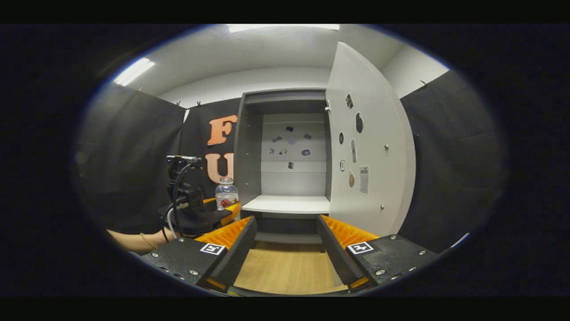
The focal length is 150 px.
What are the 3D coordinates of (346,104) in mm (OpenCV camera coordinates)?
(150, -166, 300)

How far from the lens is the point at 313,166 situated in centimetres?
88.5

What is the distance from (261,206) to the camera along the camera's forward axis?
0.64 meters

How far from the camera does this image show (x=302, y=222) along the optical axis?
860 mm

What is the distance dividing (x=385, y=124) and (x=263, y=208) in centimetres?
58.8

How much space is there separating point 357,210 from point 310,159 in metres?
0.66

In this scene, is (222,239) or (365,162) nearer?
(222,239)

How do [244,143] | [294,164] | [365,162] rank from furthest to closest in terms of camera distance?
1. [294,164]
2. [244,143]
3. [365,162]

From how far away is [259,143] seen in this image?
0.89 metres

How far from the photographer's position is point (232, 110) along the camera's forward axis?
109.9 cm

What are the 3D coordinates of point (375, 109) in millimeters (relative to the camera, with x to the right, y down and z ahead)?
(133, -93, 166)

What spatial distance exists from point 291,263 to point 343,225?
1.905 feet

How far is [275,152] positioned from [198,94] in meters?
1.25

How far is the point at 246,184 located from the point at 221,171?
52.2cm

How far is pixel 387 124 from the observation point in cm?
14.1

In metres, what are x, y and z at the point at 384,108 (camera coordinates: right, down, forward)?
(0.130, -0.082, 0.139)

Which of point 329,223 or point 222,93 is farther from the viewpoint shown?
point 222,93

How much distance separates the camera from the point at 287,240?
0.62m

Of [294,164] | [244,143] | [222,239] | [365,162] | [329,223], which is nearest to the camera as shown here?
[222,239]

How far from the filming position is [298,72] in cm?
110.7

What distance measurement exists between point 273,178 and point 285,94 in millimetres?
588

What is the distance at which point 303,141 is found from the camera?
90.8 cm

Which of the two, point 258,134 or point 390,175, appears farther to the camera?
point 258,134
